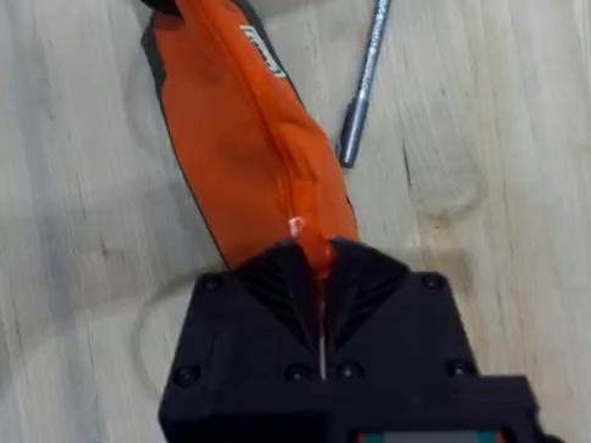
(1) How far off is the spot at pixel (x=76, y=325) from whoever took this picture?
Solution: ~306 millimeters
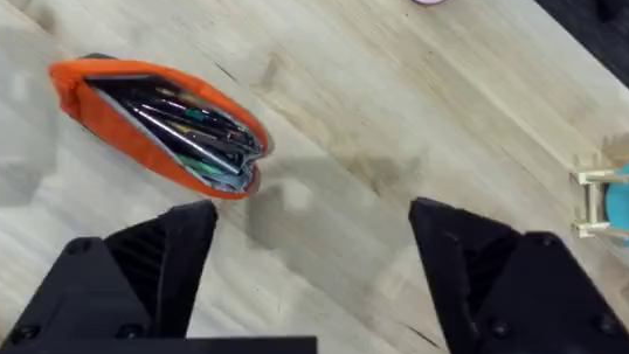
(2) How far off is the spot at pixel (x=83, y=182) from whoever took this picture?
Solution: ~483 millimeters
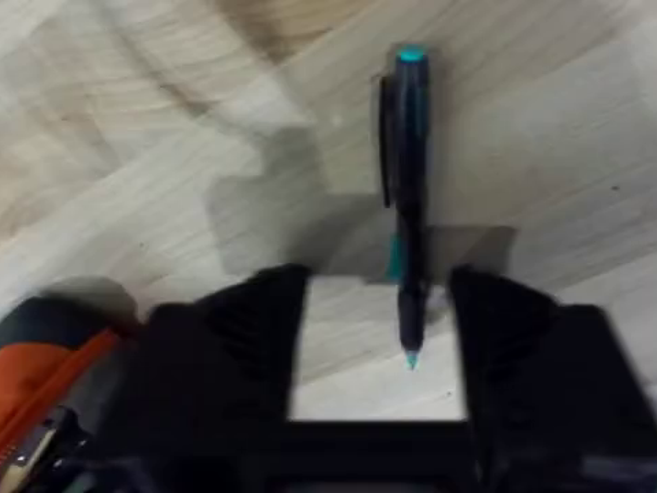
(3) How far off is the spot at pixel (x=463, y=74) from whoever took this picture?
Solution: ~148 millimeters
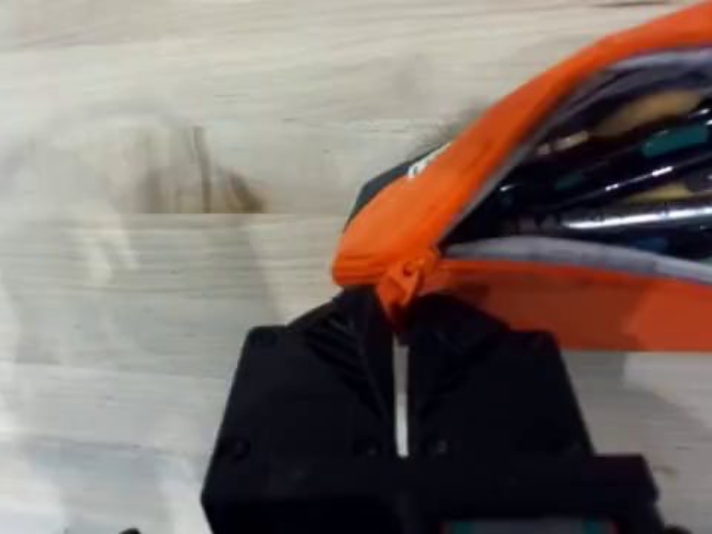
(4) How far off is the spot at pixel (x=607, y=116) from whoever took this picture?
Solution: ~199 millimeters
